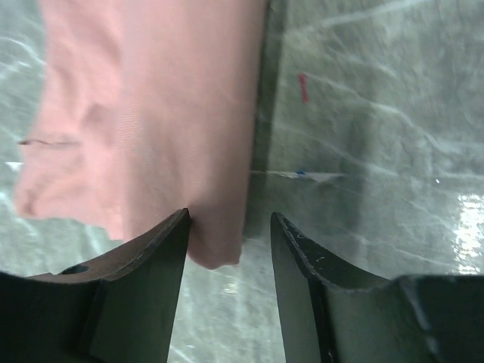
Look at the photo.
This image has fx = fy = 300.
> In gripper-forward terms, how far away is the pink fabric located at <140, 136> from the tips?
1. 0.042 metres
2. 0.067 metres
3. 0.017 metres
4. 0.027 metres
1
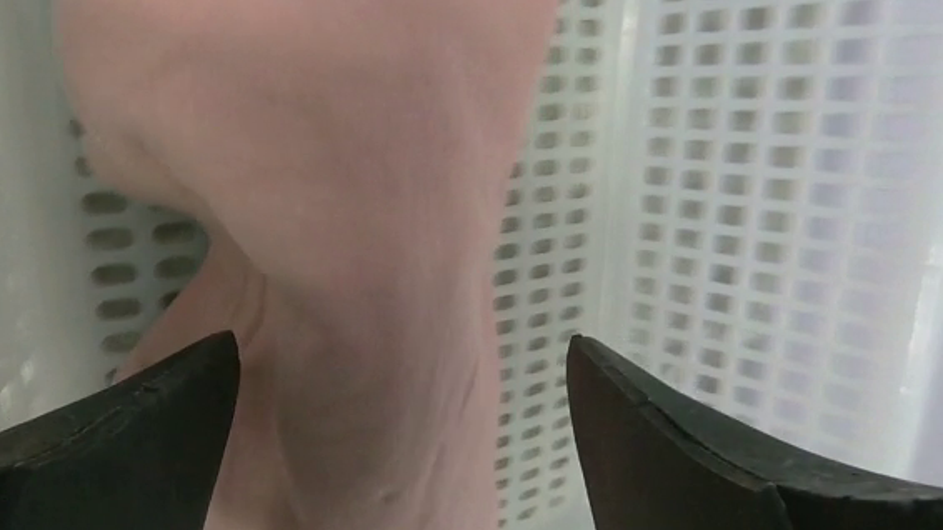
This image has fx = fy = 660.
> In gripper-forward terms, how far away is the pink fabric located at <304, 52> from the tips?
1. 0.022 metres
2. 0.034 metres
1
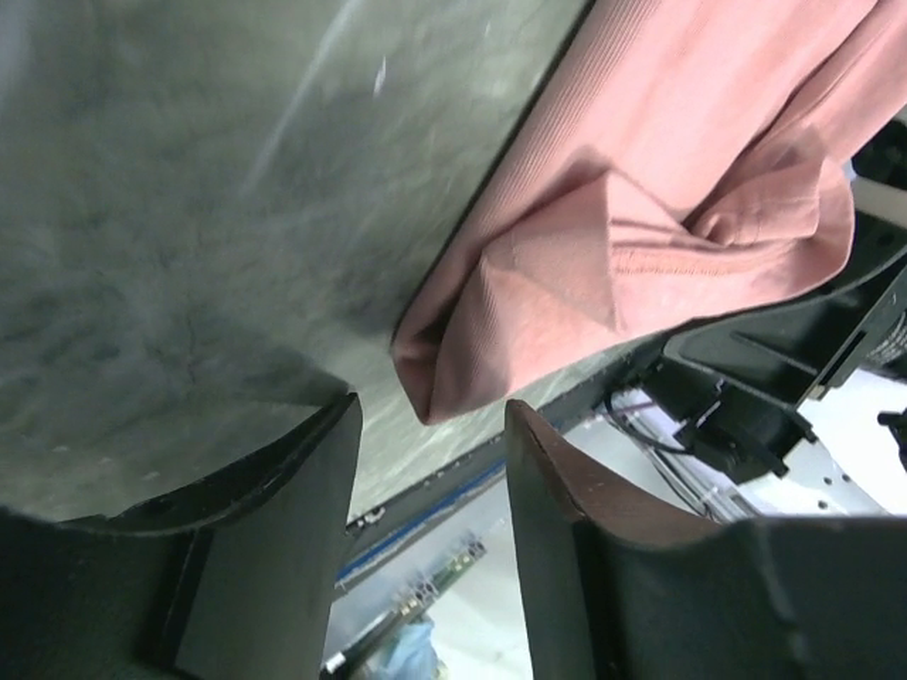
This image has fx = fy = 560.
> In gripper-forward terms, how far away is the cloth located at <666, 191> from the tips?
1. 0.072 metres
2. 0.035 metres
1
